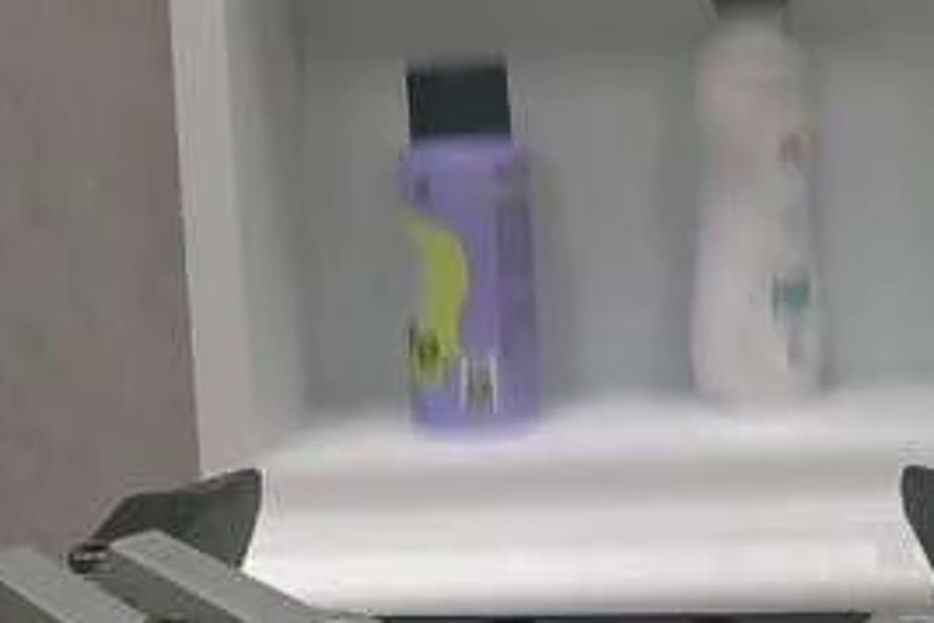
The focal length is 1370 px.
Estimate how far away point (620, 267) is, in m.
0.500
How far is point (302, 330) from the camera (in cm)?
48.3
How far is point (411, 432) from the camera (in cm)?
45.8
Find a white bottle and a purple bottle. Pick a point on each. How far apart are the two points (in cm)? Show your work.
White bottle: pixel (750, 190), depth ≈ 45.1 cm
Purple bottle: pixel (467, 253), depth ≈ 44.1 cm
Difference in the image plane ≈ 9.5 cm
Depth difference = 45.1 - 44.1 = 1.0 cm
Straight-line distance = √(difference in the image plane² + depth difference²) = √(9.5² + 1.0²) = 9.6 cm
